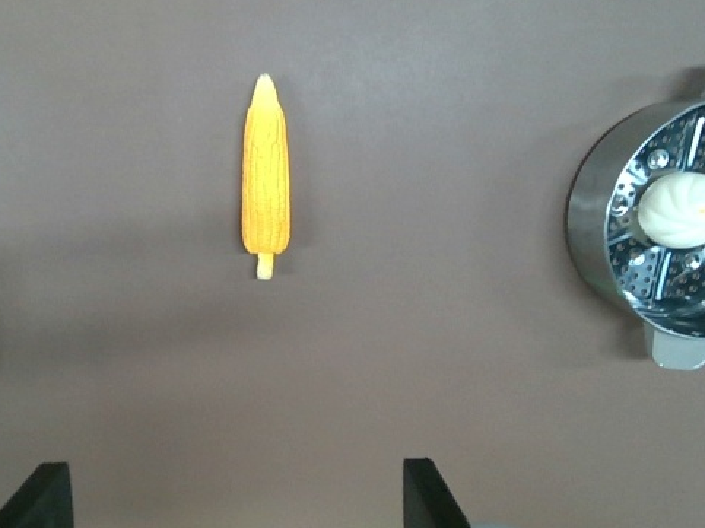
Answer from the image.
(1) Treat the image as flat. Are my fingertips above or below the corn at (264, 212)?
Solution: In the image, the fingertips are below the corn at (264, 212).
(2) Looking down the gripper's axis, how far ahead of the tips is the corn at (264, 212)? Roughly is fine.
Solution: Around 0.41 m to go.
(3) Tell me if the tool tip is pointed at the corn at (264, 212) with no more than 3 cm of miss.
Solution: nope
